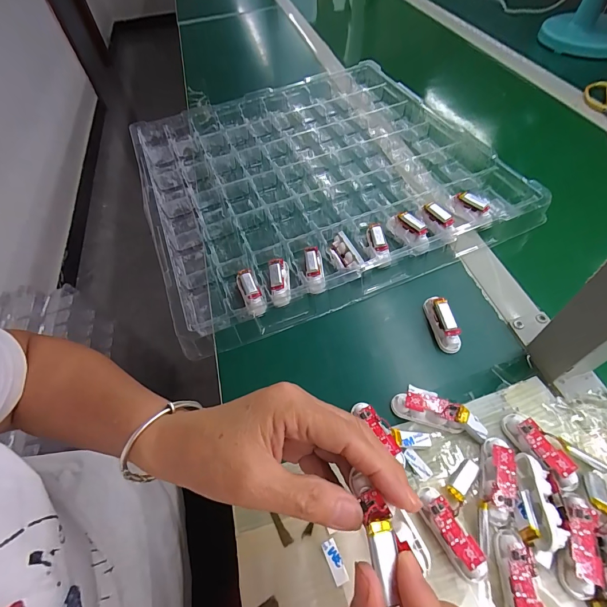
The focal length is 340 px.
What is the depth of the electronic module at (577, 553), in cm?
23.7
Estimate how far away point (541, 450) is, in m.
0.263
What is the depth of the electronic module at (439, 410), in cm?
29.5
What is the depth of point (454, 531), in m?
0.237
